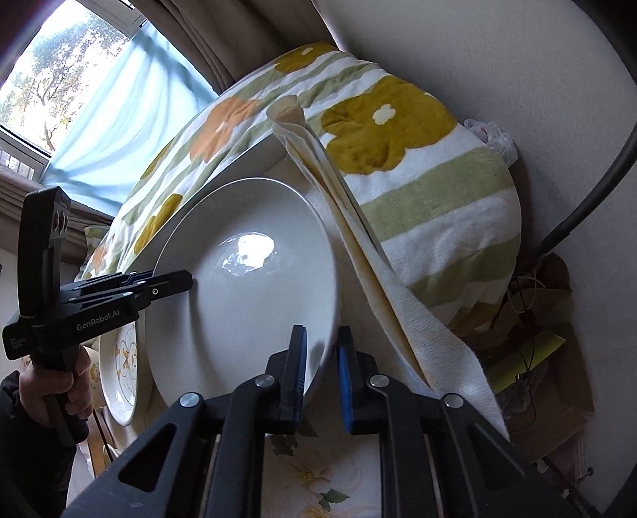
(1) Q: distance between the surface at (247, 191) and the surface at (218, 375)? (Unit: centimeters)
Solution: 13.3 centimeters
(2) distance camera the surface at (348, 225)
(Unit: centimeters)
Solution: 11.1 centimeters
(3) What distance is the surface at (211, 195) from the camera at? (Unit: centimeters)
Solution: 16.9 centimeters
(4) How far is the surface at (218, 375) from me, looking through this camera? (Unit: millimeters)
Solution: 152 millimeters
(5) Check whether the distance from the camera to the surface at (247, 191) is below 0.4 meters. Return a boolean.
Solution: True
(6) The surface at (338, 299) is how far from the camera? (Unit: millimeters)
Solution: 123 millimeters
